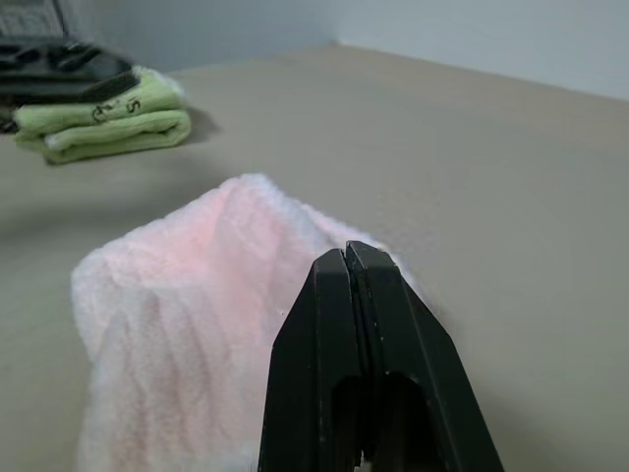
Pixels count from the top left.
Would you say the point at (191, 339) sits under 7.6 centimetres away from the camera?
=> no
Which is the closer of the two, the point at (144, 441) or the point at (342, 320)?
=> the point at (342, 320)
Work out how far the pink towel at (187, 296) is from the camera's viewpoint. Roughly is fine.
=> about 17 centimetres
